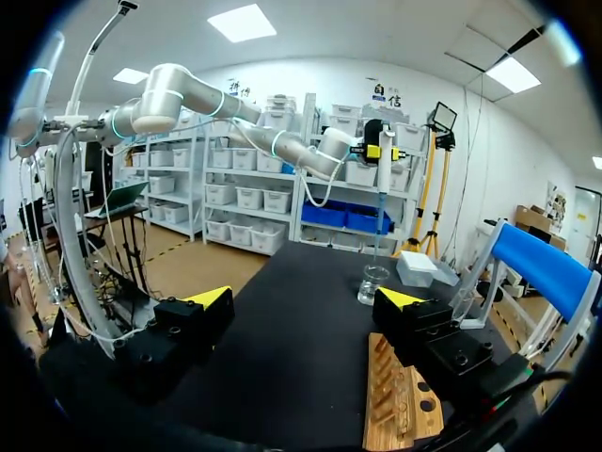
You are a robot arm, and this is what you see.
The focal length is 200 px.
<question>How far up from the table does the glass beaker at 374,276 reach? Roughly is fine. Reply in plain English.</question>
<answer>It stands 8 centimetres high.</answer>
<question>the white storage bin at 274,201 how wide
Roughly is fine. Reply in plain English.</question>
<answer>Around 29 centimetres across.</answer>
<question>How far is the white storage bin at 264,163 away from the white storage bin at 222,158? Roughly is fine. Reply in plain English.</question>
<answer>It comes to 59 centimetres.</answer>
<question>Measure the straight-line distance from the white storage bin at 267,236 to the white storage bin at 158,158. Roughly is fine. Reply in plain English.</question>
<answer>~207 centimetres</answer>
